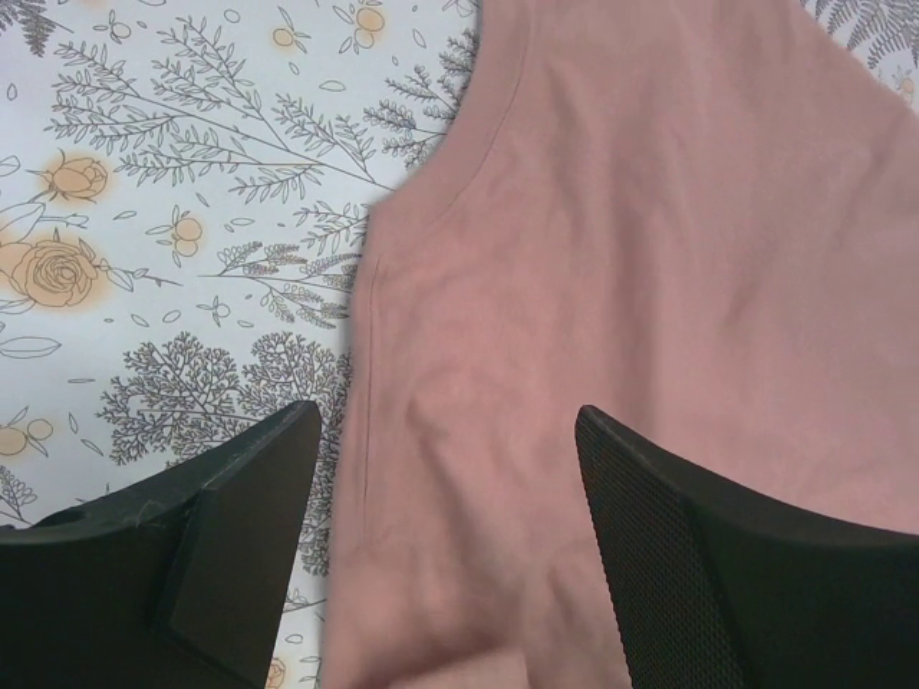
Input: How far left/right must the TCP travel to sit in line with the pink cloth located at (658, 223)?
Output: right 11.7 centimetres
Input: How much reach is still needed along the approach axis to get level with the pink cloth?
Output: 17.3 centimetres
